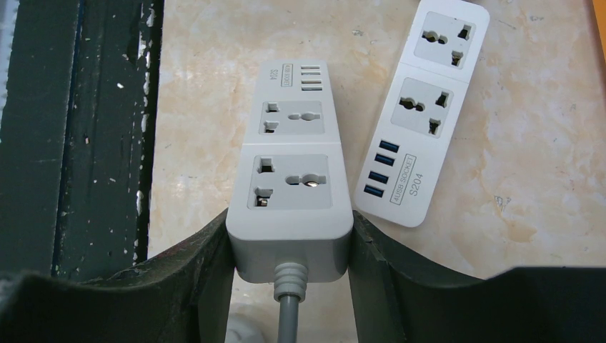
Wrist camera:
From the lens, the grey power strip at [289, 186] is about 5.0 in away.
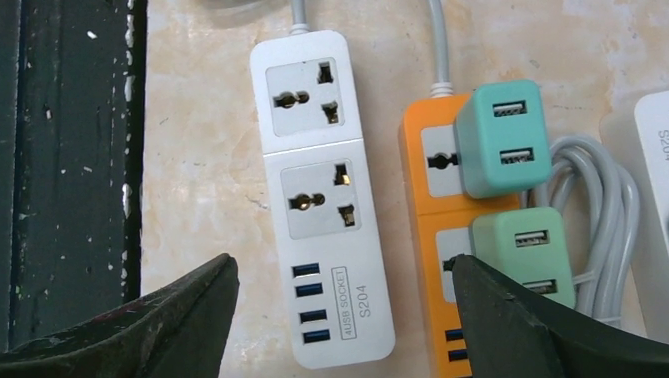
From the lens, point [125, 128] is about 9.9 in away.
